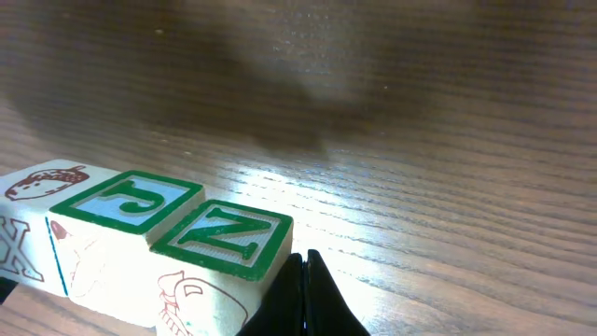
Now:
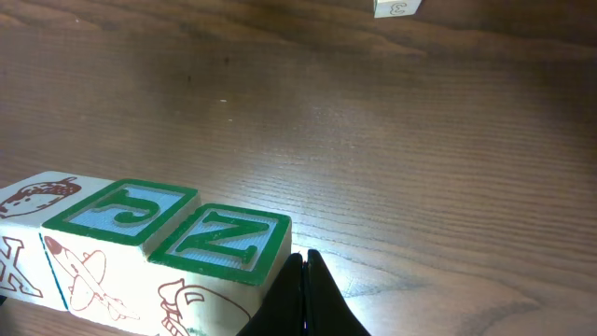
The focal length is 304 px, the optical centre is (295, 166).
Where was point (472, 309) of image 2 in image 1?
out of view
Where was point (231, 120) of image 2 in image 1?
[160, 32]
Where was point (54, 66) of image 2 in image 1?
out of view
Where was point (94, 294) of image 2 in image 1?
moved
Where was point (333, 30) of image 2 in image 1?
out of view
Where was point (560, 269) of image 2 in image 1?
out of view
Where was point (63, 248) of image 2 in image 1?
moved
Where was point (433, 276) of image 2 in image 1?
[507, 317]
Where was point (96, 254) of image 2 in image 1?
moved
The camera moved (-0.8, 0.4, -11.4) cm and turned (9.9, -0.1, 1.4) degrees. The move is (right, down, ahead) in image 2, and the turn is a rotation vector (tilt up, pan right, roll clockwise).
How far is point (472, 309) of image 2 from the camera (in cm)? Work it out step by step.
Same point in image 1: out of view, so can't triangulate
Depth by eye ≈ 23.8 cm
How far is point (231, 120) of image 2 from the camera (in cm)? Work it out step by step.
Same point in image 1: (160, 32)
Lens distortion: small
Corrected for the turn = (160, 32) rotated by (-9.9, 0.1, -1.4) degrees = (166, 94)
Parallax in x = 166 - 231 = -65 px
Pixels from centre = 166 - 295 = -129 px
Depth = (focal length × move right - pixels from centre × move ahead) / parallax = (304 × (-0.8) - (-129) × (-11.4)) / (-65) = (-243.2 - 1470.6) / (-65) = -1713.8 / (-65) = 26.4 cm
